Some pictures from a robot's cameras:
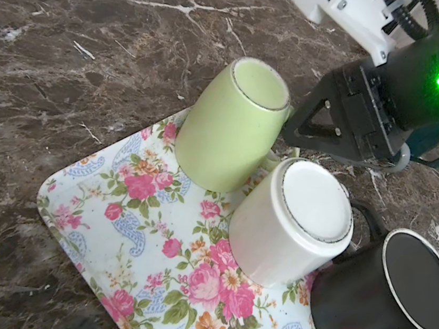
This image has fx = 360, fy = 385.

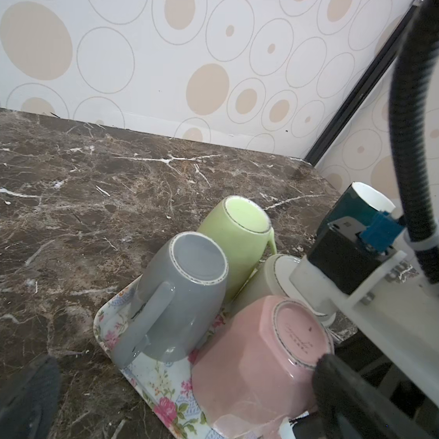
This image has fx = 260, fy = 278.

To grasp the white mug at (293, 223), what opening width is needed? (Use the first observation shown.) roughly 11.0 centimeters
